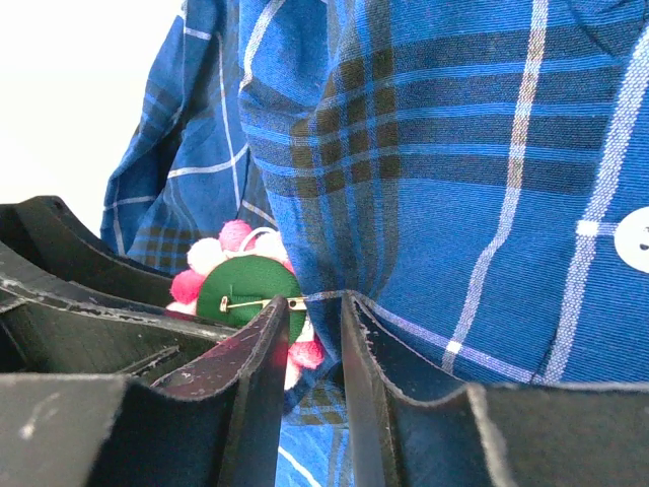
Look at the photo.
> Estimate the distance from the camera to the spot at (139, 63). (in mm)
343 millimeters
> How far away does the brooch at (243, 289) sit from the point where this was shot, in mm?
143 millimeters
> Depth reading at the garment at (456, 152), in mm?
103 millimeters
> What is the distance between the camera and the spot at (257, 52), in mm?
116 millimeters
